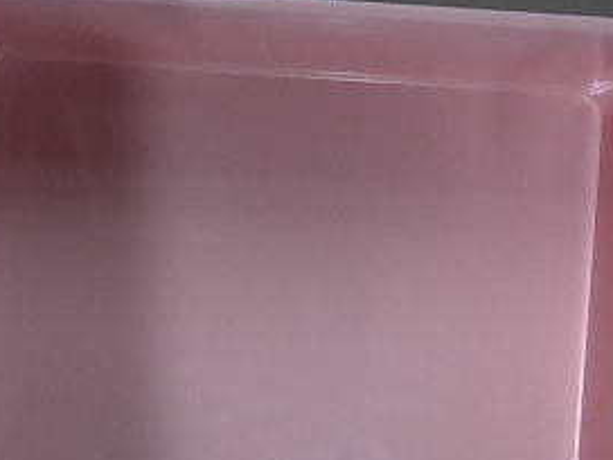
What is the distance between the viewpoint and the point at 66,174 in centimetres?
37.0

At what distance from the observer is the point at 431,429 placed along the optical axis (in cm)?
37.5

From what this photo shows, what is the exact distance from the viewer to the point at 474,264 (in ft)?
1.22

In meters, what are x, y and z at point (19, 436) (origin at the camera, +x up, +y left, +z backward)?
(-0.073, 0.102, -0.375)

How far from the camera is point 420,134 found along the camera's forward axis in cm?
36.9

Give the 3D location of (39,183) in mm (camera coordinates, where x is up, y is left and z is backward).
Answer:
(16, 94, -370)

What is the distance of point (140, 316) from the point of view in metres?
0.37

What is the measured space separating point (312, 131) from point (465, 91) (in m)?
0.06

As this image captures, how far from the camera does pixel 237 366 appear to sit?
0.37 metres

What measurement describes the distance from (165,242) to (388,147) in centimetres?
8.6

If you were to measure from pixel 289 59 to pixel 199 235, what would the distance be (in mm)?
71

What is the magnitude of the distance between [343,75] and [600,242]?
109 millimetres

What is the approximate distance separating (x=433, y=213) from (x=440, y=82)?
46 mm

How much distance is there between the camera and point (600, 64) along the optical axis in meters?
0.31

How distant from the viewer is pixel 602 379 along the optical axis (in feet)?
1.18

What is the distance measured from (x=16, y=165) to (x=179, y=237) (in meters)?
0.06

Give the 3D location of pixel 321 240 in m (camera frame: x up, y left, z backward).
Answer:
(-0.004, -0.005, -0.371)

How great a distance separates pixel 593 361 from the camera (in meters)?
0.37
